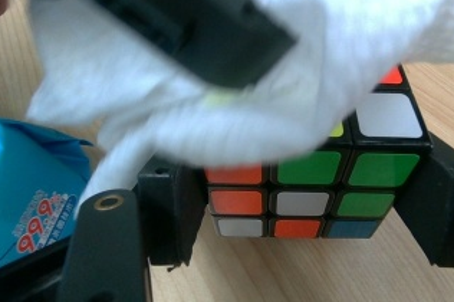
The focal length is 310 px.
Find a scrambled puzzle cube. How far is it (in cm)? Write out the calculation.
Position in the image: (321, 196)
Edges: (229, 235), (426, 128)
Span in pixels = √((426 - 229)² + (235 - 128)²) = 224 px
True span ≈ 6.4 cm
Distance from the camera = focal length × true span / span in pixels = 310 × 6.4 / 224 = 8.9 cm
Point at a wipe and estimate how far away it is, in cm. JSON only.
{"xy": [375, 12], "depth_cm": 5.5}
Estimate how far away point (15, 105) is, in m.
0.201
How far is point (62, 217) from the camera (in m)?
0.136
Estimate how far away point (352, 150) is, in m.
0.070
